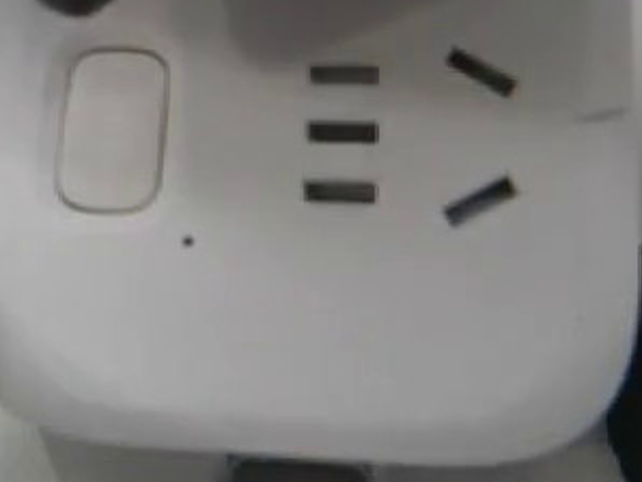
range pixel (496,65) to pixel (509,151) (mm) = 10
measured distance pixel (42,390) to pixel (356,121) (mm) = 43
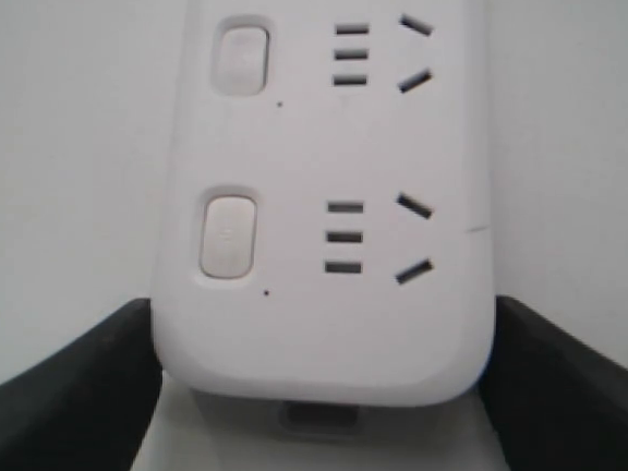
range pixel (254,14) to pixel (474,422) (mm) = 109
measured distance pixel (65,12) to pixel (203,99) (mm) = 79
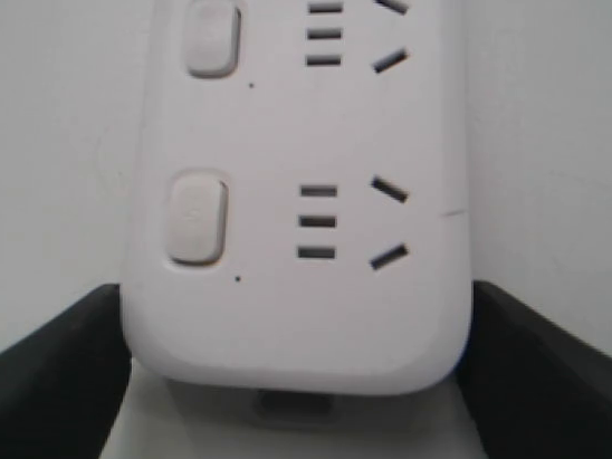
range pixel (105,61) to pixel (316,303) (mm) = 101
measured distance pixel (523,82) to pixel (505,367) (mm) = 81
